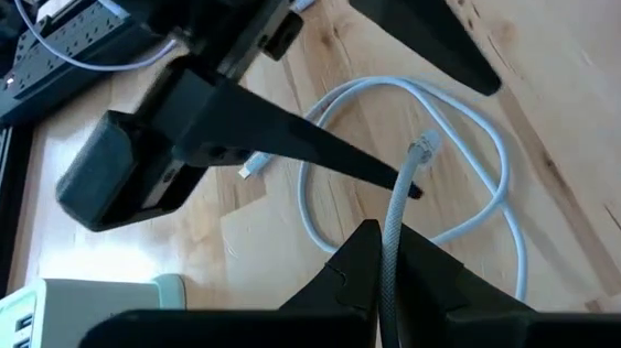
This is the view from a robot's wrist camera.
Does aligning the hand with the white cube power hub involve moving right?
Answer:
No.
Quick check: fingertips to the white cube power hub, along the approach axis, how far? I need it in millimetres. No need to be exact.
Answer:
The white cube power hub: 54mm.
